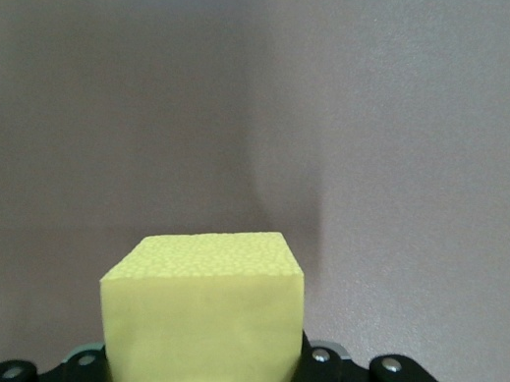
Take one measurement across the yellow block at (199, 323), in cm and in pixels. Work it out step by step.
Physical span ≈ 5.6 cm
Edges: (103, 323), (302, 323)
Span in the image = 302 - 103 = 199 px
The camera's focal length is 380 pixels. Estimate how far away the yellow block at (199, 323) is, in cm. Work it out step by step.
Depth = focal length · physical span / span in the image = 380 · 5.6 / 199 = 10.7 cm
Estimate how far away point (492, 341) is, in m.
0.17
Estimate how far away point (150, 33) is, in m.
0.20
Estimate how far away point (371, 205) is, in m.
0.18
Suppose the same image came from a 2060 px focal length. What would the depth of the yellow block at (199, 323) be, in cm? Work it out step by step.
Depth = focal length · physical span / span in the image = 2060 · 5.6 / 199 = 58.0 cm
